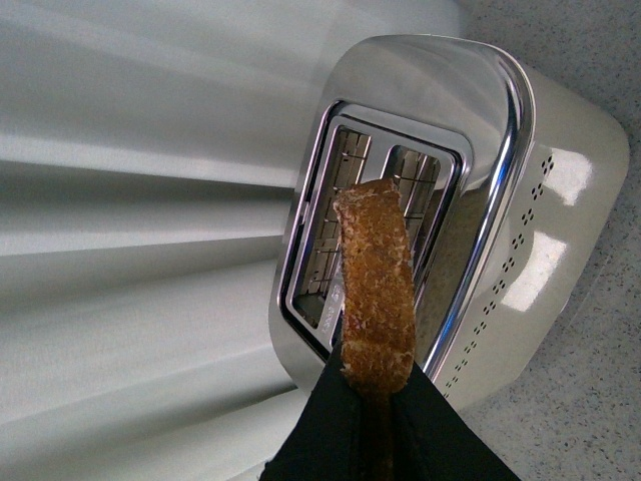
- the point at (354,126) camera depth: 10 inches
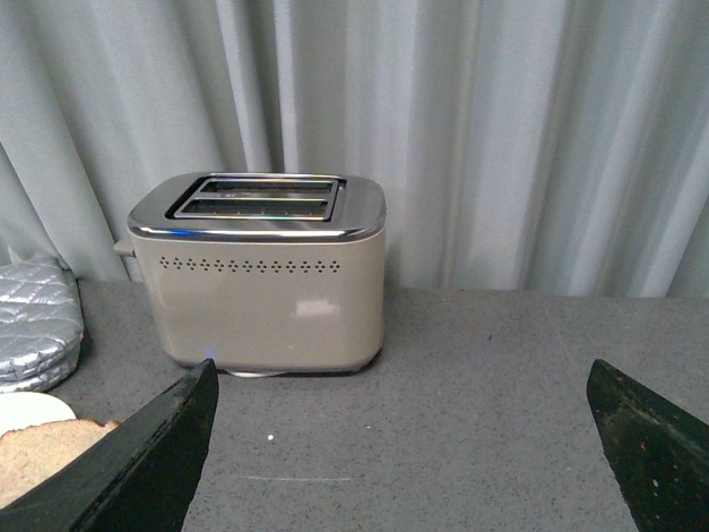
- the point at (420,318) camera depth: 23 inches
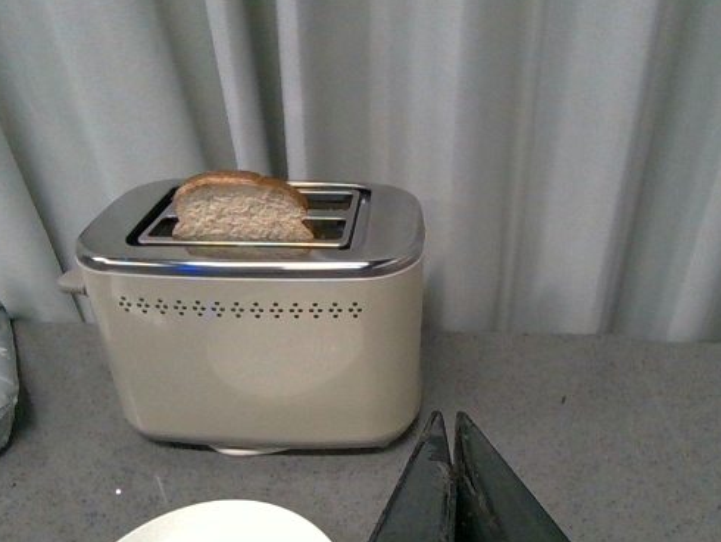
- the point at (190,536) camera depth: 16 inches
